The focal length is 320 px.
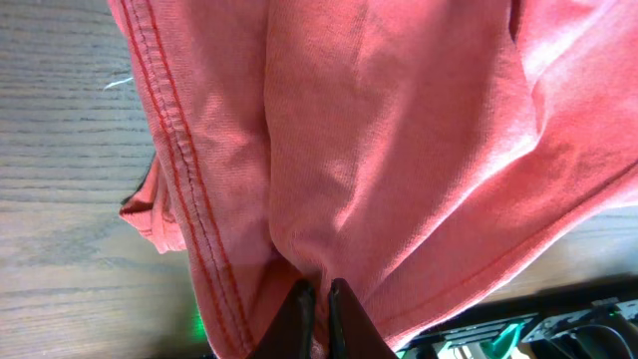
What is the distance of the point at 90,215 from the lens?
0.594 feet

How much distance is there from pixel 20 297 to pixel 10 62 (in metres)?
0.164

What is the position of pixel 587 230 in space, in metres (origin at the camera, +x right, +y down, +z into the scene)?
(0.281, 0.054, 0.338)

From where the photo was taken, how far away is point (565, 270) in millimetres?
392

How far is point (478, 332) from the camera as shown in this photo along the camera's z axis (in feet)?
1.289

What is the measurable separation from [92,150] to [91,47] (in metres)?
0.051

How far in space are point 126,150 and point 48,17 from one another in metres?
0.062

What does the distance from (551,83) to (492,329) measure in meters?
0.338

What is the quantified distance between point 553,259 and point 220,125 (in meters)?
0.399

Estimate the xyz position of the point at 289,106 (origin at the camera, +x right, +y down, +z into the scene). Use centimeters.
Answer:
(-1.3, -3.0, 13.2)

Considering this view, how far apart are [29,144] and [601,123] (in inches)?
12.05

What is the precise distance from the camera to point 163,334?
0.274m

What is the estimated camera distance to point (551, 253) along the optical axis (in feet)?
1.155

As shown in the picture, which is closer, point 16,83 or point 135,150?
point 16,83

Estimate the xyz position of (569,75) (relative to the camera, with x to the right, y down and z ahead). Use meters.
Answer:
(0.135, -0.057, 0.174)

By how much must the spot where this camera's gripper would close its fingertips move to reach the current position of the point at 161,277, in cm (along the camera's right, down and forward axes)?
(-11.3, 3.6, 13.3)

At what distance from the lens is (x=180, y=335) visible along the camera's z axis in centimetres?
28.1

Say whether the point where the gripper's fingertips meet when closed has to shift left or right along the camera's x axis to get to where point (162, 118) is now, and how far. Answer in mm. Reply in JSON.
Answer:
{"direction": "left", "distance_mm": 59}

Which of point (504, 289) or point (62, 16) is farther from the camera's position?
point (504, 289)

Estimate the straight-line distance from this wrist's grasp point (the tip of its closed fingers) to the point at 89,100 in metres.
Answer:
0.132

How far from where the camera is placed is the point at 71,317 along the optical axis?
23.2cm

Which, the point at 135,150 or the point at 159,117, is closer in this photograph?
the point at 159,117

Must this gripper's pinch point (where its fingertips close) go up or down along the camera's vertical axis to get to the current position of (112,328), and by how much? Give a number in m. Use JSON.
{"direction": "down", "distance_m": 0.083}

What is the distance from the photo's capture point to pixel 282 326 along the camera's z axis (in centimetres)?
6.5

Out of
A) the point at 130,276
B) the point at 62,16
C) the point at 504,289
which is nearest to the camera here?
the point at 62,16

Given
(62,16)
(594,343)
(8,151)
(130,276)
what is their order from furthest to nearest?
(594,343)
(130,276)
(8,151)
(62,16)

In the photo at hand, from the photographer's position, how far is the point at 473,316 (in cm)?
38.3
